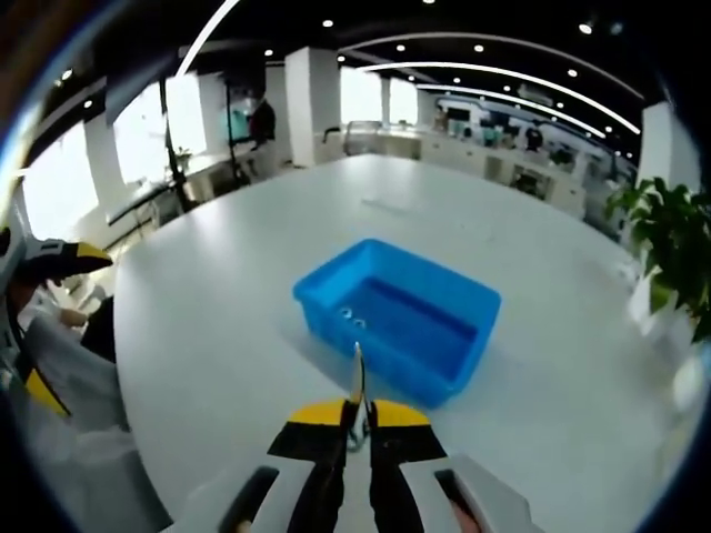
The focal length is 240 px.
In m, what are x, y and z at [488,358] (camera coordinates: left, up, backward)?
(-0.132, -0.077, -0.205)

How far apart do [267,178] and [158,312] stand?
2155 millimetres

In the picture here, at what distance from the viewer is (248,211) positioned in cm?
51.0

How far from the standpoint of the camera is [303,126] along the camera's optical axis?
2944mm

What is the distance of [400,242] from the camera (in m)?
0.37

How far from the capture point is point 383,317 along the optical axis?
25.1cm

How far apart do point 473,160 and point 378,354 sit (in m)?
2.43

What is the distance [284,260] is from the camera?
1.115 feet

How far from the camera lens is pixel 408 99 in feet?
14.17

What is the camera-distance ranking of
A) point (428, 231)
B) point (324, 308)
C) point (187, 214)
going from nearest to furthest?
point (324, 308) < point (428, 231) < point (187, 214)

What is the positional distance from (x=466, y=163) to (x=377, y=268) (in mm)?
2325

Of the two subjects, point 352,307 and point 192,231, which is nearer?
point 352,307

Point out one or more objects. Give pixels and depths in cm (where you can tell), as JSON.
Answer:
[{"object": "blue container", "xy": [439, 268], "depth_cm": 23.2}, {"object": "tweezers", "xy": [356, 383]}]

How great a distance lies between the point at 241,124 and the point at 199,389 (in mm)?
1905

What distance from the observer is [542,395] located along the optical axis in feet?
0.53

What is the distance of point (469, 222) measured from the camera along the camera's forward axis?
44.2 cm

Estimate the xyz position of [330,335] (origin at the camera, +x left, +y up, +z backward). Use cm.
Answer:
(2.6, -4.9, -21.2)

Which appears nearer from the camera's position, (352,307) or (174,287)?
(352,307)
